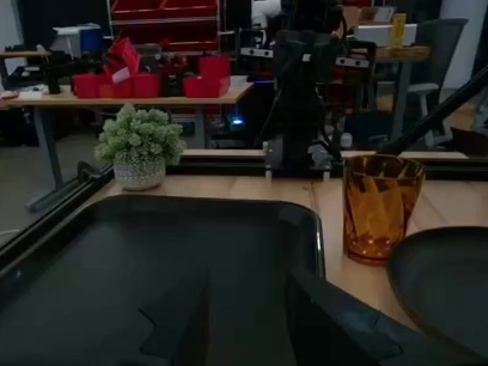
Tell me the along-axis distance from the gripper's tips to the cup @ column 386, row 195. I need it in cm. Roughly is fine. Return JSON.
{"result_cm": 30}
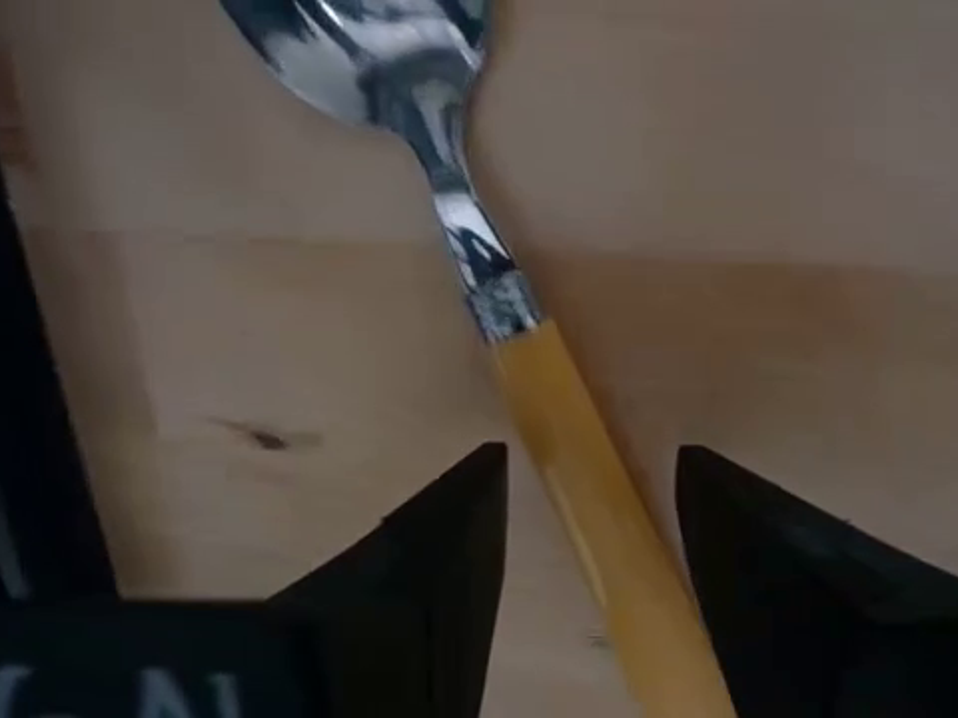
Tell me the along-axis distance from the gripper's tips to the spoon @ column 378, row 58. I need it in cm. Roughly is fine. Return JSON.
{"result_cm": 2}
